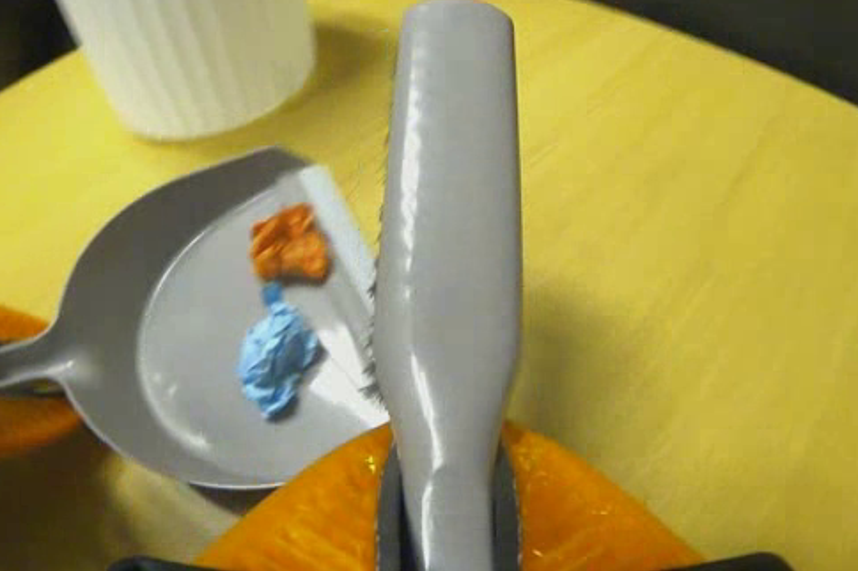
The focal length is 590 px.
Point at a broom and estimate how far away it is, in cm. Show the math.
Position in the image: (451, 259)
Edges: (376, 365), (514, 365)
Size in the image = 514 − 376 = 138 px
Physical size ≈ 2.8 cm
Depth = focal length × physical size ÷ size in the image = 590 × 2.8 ÷ 138 = 12.0 cm
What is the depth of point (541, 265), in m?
0.276
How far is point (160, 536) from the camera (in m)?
0.197
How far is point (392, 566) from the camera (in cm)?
8.2
